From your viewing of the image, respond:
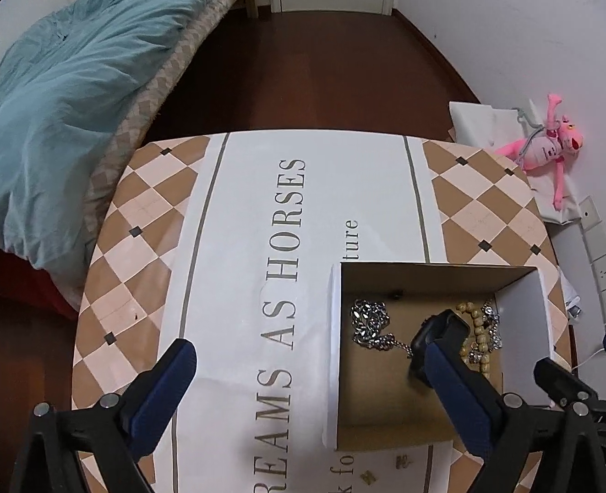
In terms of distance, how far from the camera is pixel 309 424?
7.63 inches

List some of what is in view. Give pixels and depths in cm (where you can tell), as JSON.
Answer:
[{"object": "white cardboard box", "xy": [543, 310], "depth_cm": 15.8}, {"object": "small black ring", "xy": [396, 294]}, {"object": "wooden bead bracelet", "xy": [477, 333]}, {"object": "silver chain", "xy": [369, 319]}, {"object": "teal blanket", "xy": [46, 131]}, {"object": "black wristband", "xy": [435, 331]}]

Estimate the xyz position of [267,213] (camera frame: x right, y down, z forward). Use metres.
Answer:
(-0.036, -0.032, 0.278)

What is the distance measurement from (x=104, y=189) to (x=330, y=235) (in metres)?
0.347

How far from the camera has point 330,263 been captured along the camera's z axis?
0.834 feet

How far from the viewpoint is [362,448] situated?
0.129 meters

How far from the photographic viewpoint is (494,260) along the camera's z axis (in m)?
0.250

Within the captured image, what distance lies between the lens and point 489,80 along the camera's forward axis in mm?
833

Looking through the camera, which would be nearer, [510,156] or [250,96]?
[510,156]

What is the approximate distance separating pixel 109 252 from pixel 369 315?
0.283 metres

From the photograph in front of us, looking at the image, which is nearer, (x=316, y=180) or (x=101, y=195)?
(x=316, y=180)

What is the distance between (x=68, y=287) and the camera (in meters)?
0.287

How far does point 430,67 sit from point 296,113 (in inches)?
35.58

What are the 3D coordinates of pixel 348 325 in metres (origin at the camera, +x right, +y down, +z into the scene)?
(0.038, 0.066, 0.226)

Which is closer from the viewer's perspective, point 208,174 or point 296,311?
point 296,311

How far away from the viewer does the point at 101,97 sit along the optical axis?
289 mm

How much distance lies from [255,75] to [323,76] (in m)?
0.321

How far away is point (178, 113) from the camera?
1049 mm
